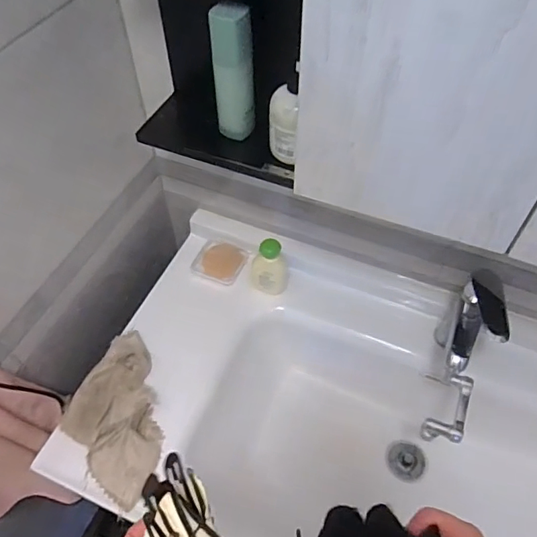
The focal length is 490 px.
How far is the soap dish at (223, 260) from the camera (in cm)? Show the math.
Edges: (200, 251), (240, 272)
Physical size ~ 8.3 cm
Size in pixels = sqrt((240 - 200)**2 + (272 - 251)**2) = 45 px
Distance from the camera = focal length * physical size / size in pixels = 490 * 8.3 / 45 = 90.4 cm
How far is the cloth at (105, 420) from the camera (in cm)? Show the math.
Edges: (127, 331), (127, 512)
Physical size ~ 26.4 cm
Size in pixels = 512 - 331 = 181 px
Distance from the camera = focal length * physical size / size in pixels = 490 * 26.4 / 181 = 71.5 cm
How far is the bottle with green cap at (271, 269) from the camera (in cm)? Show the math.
Edges: (269, 237), (269, 294)
Physical size ~ 9.6 cm
Size in pixels = 294 - 237 = 57 px
Distance from the camera = focal length * physical size / size in pixels = 490 * 9.6 / 57 = 82.5 cm
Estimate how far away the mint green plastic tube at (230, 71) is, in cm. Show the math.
Edges: (228, 2), (237, 141)
Physical size ~ 16.9 cm
Size in pixels = sqrt((237 - 228)**2 + (141 - 2)**2) = 139 px
Distance from the camera = focal length * physical size / size in pixels = 490 * 16.9 / 139 = 59.6 cm
